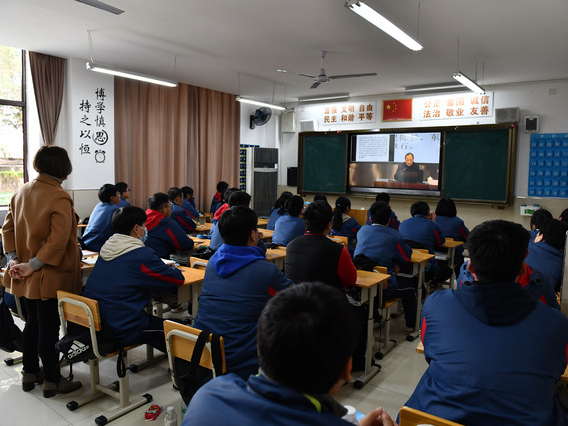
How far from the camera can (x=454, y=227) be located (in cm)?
532

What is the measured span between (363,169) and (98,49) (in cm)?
533

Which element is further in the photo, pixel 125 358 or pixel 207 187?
pixel 207 187

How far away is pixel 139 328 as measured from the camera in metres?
2.65

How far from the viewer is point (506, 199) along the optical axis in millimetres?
7230

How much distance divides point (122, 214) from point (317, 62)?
4.42m

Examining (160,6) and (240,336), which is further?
(160,6)

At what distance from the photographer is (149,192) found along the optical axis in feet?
24.9

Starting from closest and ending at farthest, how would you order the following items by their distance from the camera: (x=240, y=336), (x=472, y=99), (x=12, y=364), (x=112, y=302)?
(x=240, y=336) → (x=112, y=302) → (x=12, y=364) → (x=472, y=99)

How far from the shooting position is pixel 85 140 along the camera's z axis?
6.62m

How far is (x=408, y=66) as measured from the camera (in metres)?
6.27

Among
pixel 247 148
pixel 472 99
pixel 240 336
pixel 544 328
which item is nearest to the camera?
pixel 544 328

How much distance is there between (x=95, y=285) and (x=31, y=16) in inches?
142

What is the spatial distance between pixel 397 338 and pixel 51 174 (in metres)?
3.18

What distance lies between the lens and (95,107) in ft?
22.0

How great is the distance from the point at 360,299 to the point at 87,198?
5.16 metres

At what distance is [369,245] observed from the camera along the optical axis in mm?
3787

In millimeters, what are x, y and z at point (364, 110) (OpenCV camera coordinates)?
(1683, -2142, 8897)

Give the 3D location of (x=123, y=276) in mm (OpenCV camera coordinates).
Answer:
(-967, 383, 2581)

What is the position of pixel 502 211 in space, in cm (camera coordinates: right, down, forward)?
(381, -3, 739)

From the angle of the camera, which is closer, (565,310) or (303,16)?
(565,310)

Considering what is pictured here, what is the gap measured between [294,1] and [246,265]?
2.92m

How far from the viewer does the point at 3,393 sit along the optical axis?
2879 mm
